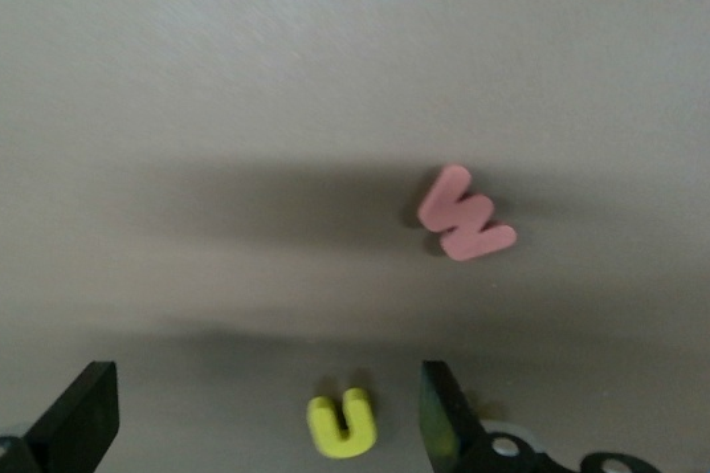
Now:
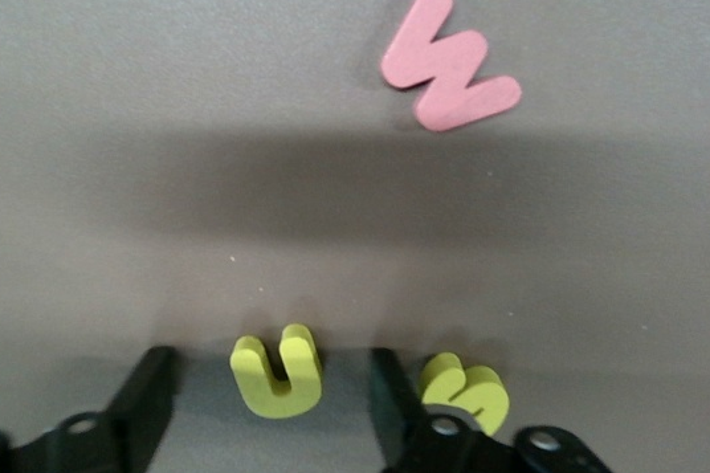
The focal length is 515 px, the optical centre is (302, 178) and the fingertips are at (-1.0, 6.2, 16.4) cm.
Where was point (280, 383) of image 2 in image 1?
[343, 432]
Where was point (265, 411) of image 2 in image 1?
[332, 453]
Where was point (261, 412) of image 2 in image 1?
[329, 454]
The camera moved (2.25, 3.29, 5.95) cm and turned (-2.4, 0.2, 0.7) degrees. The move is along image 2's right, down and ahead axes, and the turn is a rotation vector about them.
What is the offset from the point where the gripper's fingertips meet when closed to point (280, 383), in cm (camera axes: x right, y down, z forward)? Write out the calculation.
Same point in image 1: (343, 432)
Lens distortion: small
With the camera's turn undone = (343, 432) rotated by (2.4, -0.2, -0.7) degrees = (343, 405)
Parallax in x = 343 − 280 = 63 px
Pixels from centre = 343 − 302 = 41 px
Depth = (focal length × move right − pixels from centre × move ahead) ÷ parallax = (515 × 2.25 − 41 × 5.95) ÷ 63 = (1158.75 − 243.95) ÷ 63 = 914.8 ÷ 63 = 14.5 cm
Right of the camera = (x − centre x) × depth ÷ focal length = (280 − 302) × 14.5 ÷ 515 = -0.6 cm
Down from the camera = (y − centre y) × depth ÷ focal length = (383 − 178) × 14.5 ÷ 515 = 5.8 cm
From the fingertips = (right, down, depth) − fingertips = (-0.6, 5.8, 14.5) − (-1.0, 6.2, 16.4) = (0.4, -0.4, -1.9) cm
Between the fingers? yes
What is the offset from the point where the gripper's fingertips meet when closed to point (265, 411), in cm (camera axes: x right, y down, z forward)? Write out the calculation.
Same point in image 1: (332, 453)
Lens distortion: small
With the camera's turn undone = (332, 453) rotated by (2.4, -0.2, -0.7) degrees = (333, 425)
Parallax in x = 333 − 265 = 68 px
Pixels from centre = 333 − 302 = 31 px
Depth = (focal length × move right − pixels from centre × move ahead) ÷ parallax = (515 × 2.25 − 31 × 5.95) ÷ 68 = (1158.75 − 184.45) ÷ 68 = 974.3 ÷ 68 = 14.3 cm
Right of the camera = (x − centre x) × depth ÷ focal length = (265 − 302) × 14.3 ÷ 515 = -1.0 cm
Down from the camera = (y − centre y) × depth ÷ focal length = (411 − 178) × 14.3 ÷ 515 = 6.5 cm
From the fingertips = (right, down, depth) − fingertips = (-1.0, 6.5, 14.3) − (-1.0, 6.2, 16.4) = (0.0, 0.3, -2.1) cm
Between the fingers? yes
